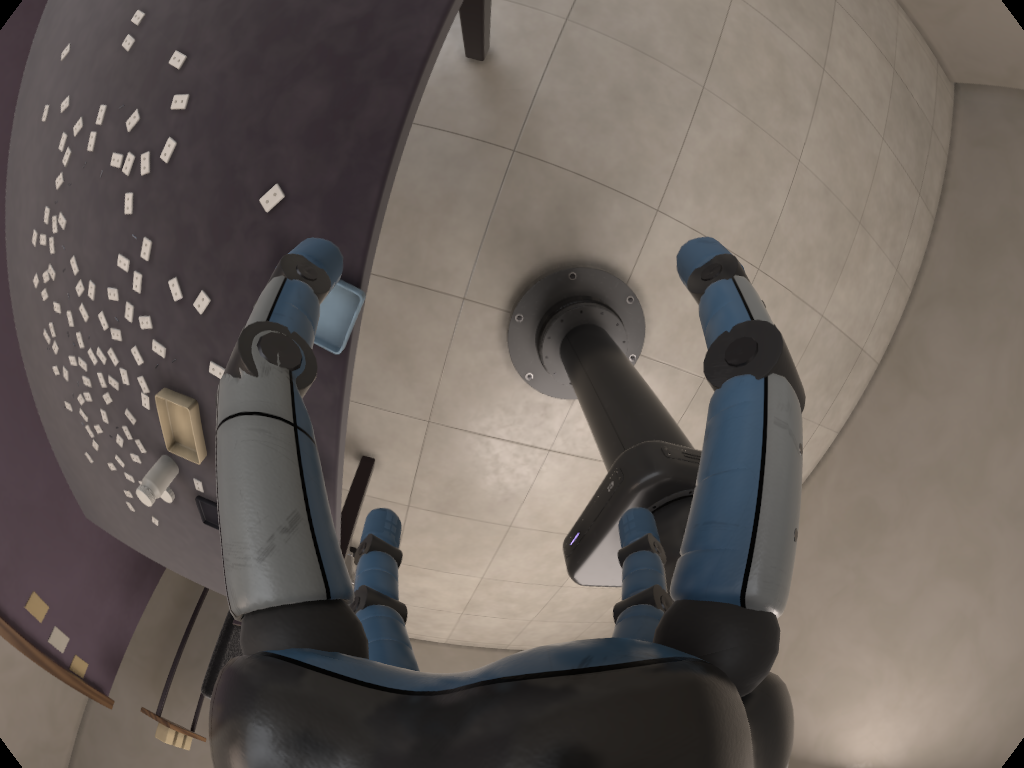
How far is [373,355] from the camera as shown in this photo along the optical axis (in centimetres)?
125.8

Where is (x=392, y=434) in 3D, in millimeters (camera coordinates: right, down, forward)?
(-473, 200, 1424)

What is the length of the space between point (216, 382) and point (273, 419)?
23.61 inches

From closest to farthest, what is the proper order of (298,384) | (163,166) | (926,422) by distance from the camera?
1. (298,384)
2. (163,166)
3. (926,422)

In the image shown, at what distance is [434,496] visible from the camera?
1599 millimetres

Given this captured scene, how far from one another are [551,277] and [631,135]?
1.775 feet

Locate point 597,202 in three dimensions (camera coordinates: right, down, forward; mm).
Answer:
(267, -568, 1059)

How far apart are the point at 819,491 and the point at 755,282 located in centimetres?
150.2

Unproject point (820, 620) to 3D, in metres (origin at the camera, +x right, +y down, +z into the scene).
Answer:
(1.785, 1.369, 1.331)

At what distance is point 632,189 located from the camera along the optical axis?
1040mm

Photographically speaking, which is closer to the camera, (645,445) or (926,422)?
(645,445)

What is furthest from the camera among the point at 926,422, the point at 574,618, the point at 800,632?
the point at 574,618

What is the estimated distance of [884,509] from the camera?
3.986ft

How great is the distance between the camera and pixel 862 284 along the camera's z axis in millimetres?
1215

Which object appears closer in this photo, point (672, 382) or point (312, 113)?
point (312, 113)

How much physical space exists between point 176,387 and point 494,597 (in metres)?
2.13

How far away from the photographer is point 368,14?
0.847ft

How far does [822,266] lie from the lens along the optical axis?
46.22 inches

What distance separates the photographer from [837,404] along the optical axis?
155.4 centimetres

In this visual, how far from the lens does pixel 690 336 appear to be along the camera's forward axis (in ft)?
4.28

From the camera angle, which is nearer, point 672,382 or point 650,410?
point 650,410

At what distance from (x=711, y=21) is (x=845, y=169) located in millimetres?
844

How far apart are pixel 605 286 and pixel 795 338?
99.1 cm
